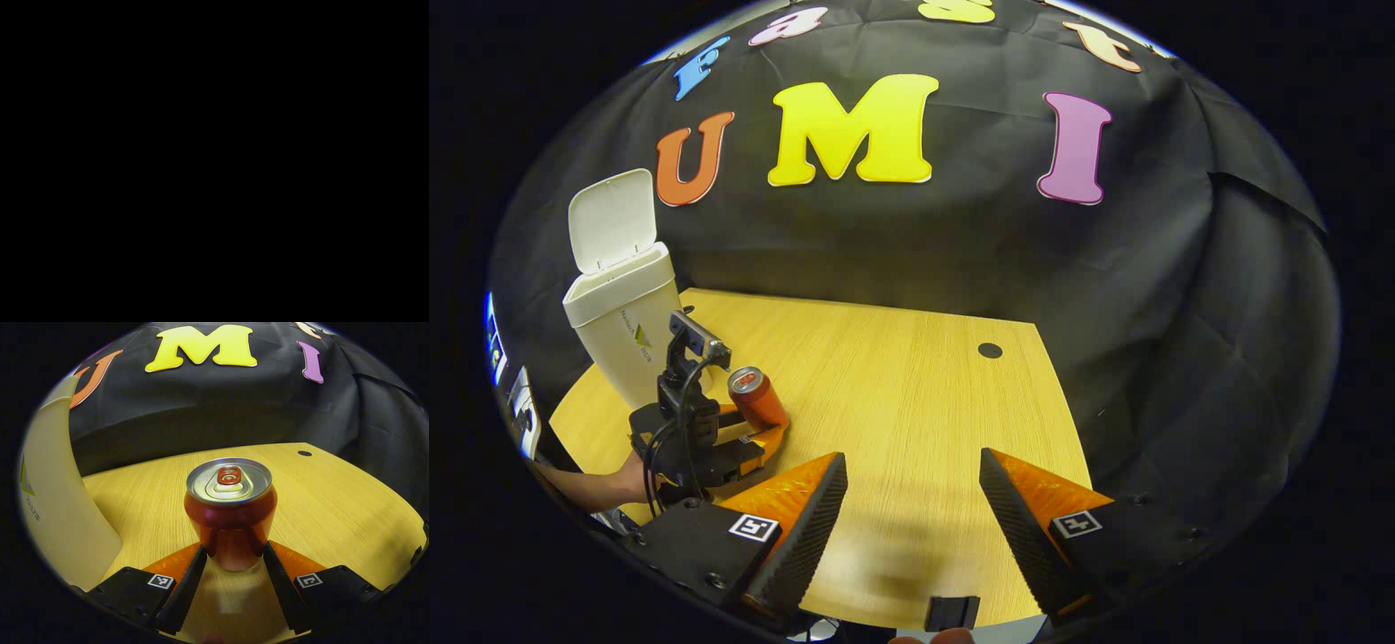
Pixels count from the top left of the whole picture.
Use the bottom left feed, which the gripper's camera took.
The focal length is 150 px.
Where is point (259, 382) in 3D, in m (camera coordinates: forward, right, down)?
(0.338, 0.127, -0.373)

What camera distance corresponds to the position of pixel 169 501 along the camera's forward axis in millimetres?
261

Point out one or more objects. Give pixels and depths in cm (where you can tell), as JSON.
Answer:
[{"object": "desk", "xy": [336, 509], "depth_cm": 17.5}, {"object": "can", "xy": [231, 514], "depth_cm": 7.2}, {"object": "bin", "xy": [59, 514]}]

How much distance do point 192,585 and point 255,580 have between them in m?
0.072

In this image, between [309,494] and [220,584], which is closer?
[220,584]

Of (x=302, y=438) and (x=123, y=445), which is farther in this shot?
(x=302, y=438)

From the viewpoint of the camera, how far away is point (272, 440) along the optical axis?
0.494 meters

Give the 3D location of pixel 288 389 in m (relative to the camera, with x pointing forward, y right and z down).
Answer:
(0.363, 0.245, -0.394)

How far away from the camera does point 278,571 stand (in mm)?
77

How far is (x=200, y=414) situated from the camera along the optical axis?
392 millimetres

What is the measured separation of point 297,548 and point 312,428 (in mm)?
594

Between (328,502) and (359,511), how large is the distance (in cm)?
7.7

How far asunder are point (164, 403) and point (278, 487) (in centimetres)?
40.1

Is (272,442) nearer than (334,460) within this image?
No

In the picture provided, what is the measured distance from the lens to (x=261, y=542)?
0.095m

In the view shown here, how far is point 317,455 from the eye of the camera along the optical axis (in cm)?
39.8

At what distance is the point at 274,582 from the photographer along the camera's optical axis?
0.254 ft

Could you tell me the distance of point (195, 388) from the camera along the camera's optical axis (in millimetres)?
335
